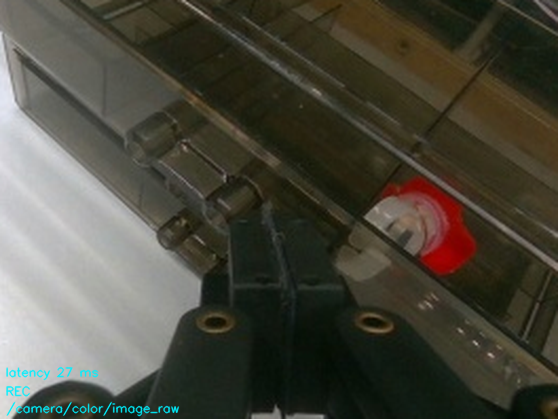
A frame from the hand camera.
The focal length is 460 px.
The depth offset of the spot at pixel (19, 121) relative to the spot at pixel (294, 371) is 12.2 cm.
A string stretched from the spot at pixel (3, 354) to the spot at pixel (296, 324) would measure 12.3 cm.
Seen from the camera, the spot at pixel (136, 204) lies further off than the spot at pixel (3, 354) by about 4.2 cm.
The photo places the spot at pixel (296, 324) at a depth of 7.5 cm.
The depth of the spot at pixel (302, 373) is 7.7 cm.
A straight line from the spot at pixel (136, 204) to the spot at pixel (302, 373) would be 13.0 cm long.
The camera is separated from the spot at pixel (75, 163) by 19.6 cm.
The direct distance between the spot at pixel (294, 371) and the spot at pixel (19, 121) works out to 18.5 cm.
